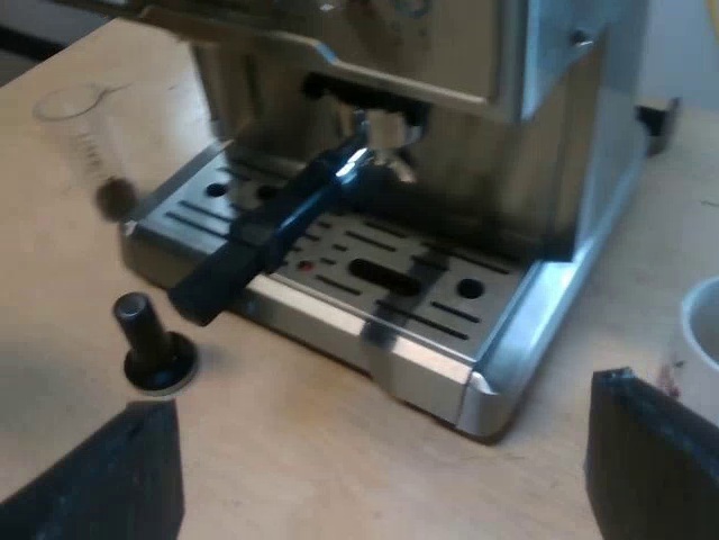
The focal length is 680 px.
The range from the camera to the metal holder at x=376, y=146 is 402 mm.
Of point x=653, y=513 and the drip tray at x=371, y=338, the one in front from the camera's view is point x=653, y=513.
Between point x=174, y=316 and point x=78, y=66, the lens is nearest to point x=174, y=316.
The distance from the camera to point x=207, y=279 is 332 mm.
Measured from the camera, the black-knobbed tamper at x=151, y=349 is 465 mm away.
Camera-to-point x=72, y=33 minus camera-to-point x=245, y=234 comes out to 1894 mm.
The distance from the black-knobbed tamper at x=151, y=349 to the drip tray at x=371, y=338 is 152 mm.
